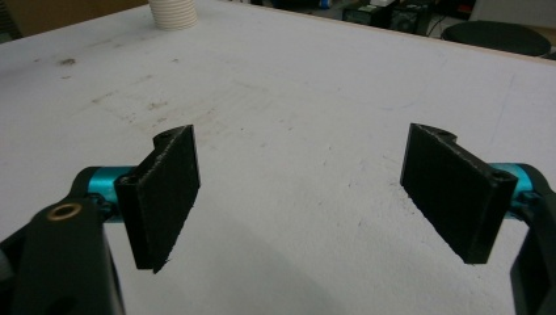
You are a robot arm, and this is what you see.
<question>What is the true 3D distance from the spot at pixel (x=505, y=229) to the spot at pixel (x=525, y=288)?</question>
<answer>13.7 cm</answer>
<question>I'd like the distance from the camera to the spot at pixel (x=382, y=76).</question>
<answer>32.3 cm</answer>
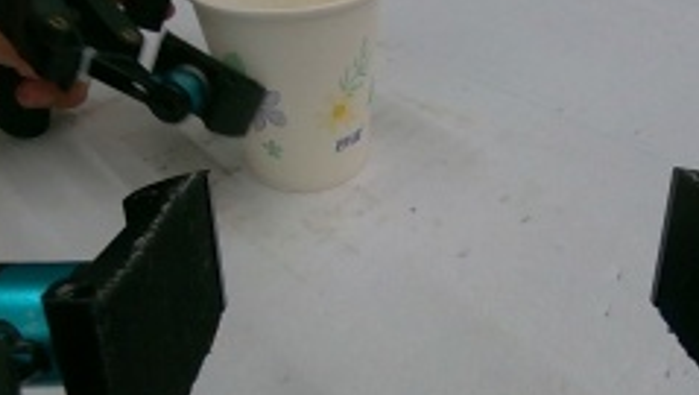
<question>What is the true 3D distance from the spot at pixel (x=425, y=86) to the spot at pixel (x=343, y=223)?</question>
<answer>11.6 cm</answer>
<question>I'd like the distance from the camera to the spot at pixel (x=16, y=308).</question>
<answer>8.2 cm</answer>
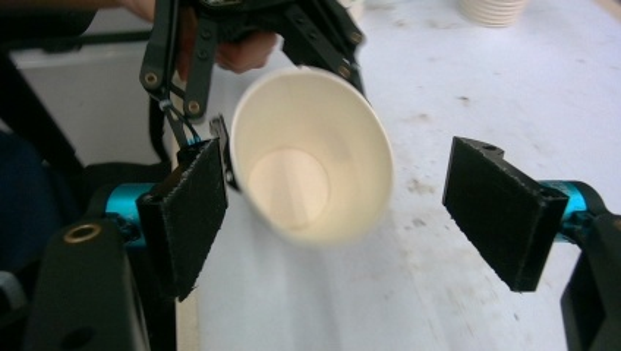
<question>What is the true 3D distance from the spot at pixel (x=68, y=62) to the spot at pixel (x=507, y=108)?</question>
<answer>156.0 cm</answer>
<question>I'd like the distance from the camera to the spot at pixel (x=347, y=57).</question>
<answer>18.2 cm</answer>
